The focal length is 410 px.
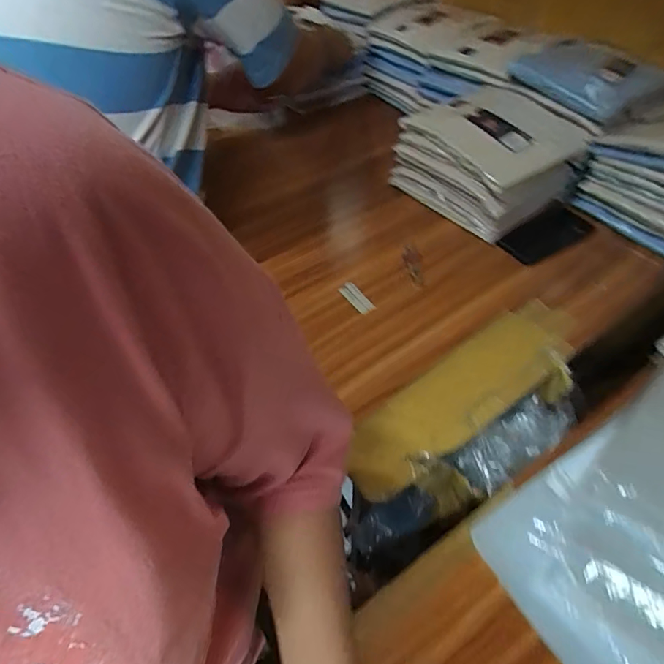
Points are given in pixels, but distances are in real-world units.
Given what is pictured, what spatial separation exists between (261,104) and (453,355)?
691 millimetres

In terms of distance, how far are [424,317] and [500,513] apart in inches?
11.34

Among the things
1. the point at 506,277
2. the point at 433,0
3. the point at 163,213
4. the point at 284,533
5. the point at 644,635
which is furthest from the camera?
the point at 433,0

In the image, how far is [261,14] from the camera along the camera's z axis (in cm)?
52.3

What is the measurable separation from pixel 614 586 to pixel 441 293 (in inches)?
16.32

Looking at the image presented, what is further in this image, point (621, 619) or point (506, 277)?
point (506, 277)

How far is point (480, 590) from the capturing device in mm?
395

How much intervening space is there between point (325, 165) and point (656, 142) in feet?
1.99

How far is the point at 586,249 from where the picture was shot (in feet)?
2.42

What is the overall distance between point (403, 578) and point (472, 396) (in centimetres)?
23.7

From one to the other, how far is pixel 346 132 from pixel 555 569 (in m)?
0.92

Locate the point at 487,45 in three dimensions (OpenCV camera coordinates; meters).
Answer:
(0.331, -0.610, 0.874)

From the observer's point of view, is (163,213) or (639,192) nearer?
(163,213)

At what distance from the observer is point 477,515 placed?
0.44 metres

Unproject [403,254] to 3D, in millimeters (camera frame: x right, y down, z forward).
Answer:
(122, -132, 703)

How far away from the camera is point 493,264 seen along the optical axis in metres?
0.69

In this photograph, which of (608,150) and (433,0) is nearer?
(608,150)

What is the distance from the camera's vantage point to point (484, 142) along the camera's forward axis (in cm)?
72.2

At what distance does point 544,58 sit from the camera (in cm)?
79.5

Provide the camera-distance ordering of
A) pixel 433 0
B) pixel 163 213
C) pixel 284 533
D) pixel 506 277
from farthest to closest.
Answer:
pixel 433 0 → pixel 506 277 → pixel 284 533 → pixel 163 213

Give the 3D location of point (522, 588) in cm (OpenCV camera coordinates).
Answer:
(18.6, 25.1, 40.1)

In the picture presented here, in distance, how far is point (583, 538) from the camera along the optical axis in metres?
0.40

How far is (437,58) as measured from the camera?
0.91 m
